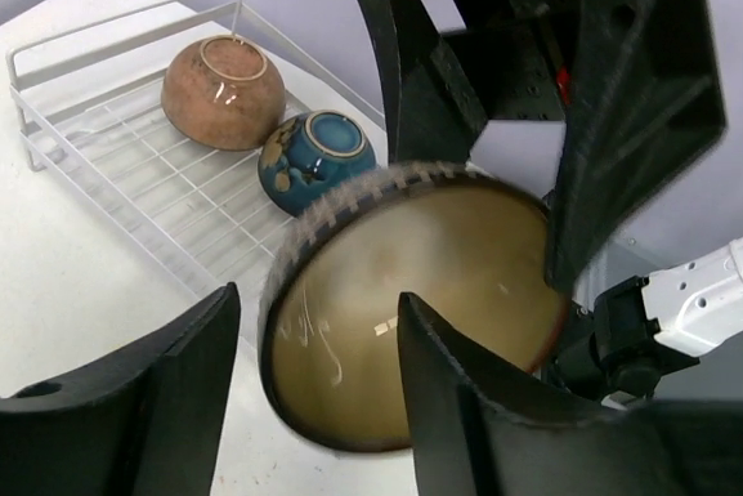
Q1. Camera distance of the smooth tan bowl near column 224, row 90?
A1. About 47.9 cm

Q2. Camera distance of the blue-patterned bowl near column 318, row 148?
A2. About 46.1 cm

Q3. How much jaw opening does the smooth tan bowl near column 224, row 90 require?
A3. About 11.9 cm

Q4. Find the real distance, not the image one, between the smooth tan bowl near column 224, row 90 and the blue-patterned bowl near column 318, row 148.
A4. About 10.9 cm

